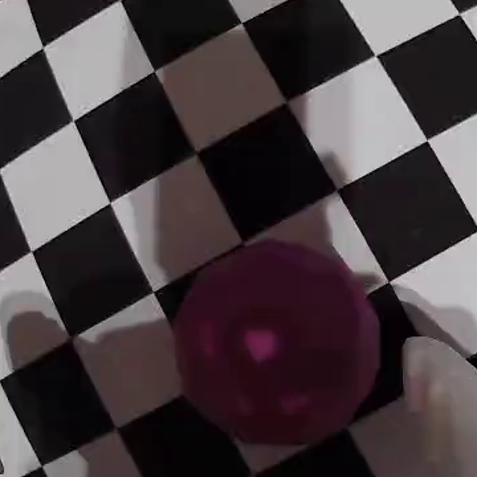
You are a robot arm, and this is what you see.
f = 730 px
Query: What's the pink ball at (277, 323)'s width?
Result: 3.2 centimeters
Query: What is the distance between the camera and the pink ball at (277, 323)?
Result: 11.0 centimeters
